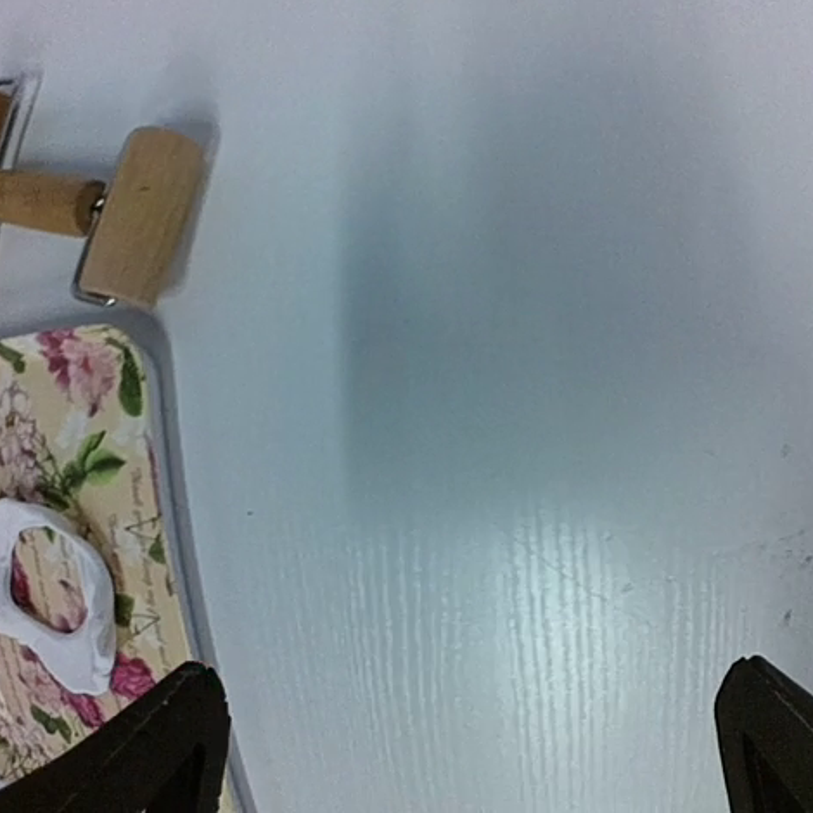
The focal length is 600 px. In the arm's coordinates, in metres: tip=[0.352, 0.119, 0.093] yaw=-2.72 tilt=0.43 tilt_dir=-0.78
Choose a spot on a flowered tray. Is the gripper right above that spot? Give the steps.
Flowered tray: pixel (42, 414)
Going straight down, the gripper lands at: (532, 537)
Error right in the picture ≈ -0.216 m
Error up in the picture ≈ 0.037 m
Picture right, in the arm's axes = (cos(yaw), sin(yaw)) = (cos(-2.72), sin(-2.72)) = (-0.912, -0.409)
Picture up, in the arm's axes = (-sin(yaw), cos(yaw)) = (0.409, -0.912)
Move = error right · picture right + error up · picture up = -0.216 · (-0.912, -0.409) + 0.037 · (0.409, -0.912) = (0.212, 0.055) m
Target = tip + move = (0.352, 0.119) + (0.212, 0.055) = (0.564, 0.174) m
Length of the move = √(0.212² + 0.055²) = 0.219 m
Lined up (within 0.02 m)? 0.219 ≥ 0.02, so no
